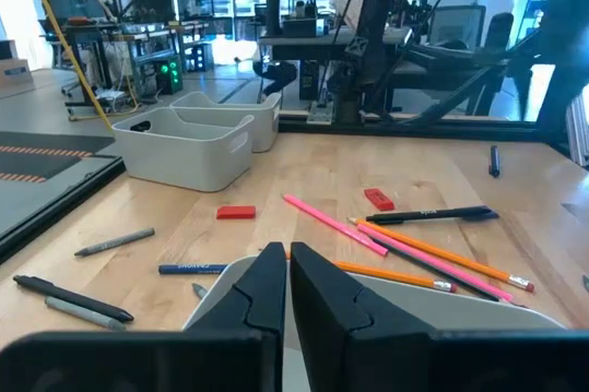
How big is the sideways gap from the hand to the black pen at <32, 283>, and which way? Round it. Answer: 22 centimeters to the left
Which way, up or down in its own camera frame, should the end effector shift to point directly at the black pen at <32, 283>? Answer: Down
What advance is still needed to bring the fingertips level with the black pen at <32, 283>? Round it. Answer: Roughly 19 centimeters
